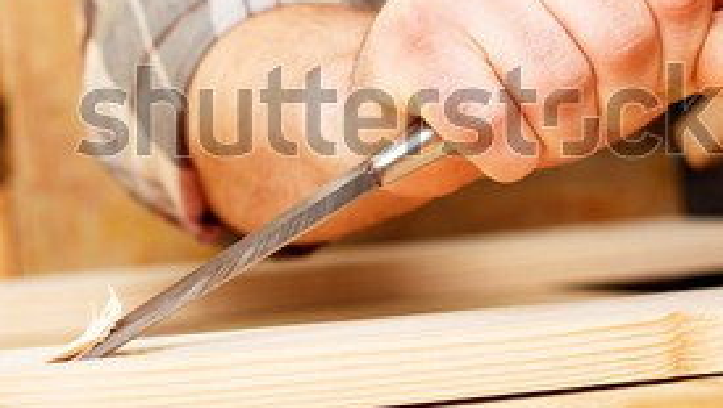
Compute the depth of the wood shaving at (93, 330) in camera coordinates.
approx. 72.4 centimetres
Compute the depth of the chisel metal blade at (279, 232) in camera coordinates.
approx. 74.3 centimetres
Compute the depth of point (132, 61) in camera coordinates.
approx. 98.7 centimetres
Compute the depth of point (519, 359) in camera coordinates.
approx. 70.0 centimetres
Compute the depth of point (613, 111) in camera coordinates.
approx. 73.9 centimetres
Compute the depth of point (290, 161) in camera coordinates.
approx. 90.8 centimetres
